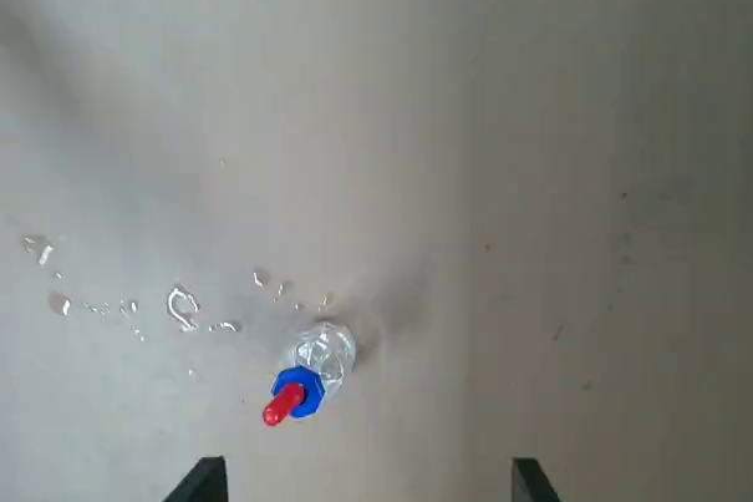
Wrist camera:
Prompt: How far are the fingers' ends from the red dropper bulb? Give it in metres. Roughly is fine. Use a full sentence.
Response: Right now, the red dropper bulb is 0.18 m from the gripper tips.

